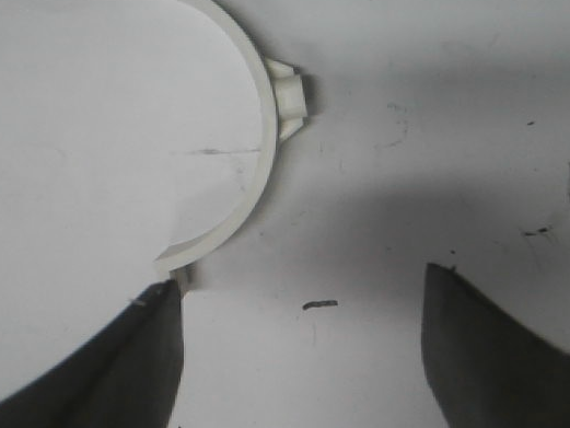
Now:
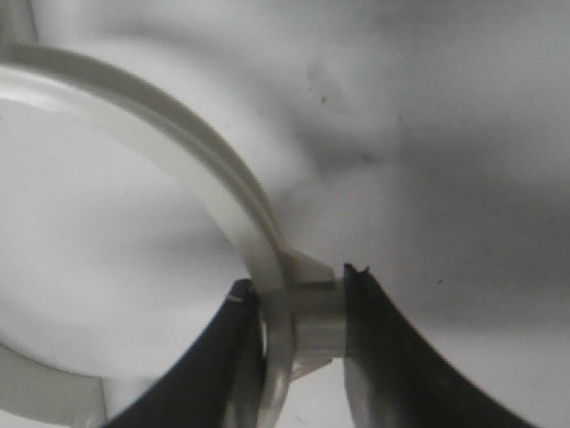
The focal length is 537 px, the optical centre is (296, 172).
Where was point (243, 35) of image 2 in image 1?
out of view
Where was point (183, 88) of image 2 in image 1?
out of view
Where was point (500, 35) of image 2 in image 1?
out of view
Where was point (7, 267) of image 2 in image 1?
out of view
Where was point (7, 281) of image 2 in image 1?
out of view
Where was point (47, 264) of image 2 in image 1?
out of view
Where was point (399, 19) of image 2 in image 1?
out of view
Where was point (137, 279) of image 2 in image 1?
out of view
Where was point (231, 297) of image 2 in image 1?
on the gripper
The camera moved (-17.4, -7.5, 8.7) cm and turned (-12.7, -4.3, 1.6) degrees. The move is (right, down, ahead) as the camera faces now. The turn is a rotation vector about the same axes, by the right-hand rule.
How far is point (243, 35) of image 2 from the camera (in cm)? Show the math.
Match in image 1: out of view, so can't triangulate
Depth by eye ≈ 14.2 cm
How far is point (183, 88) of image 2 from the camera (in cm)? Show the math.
Match in image 1: out of view, so can't triangulate
Depth by eye ≈ 14.9 cm
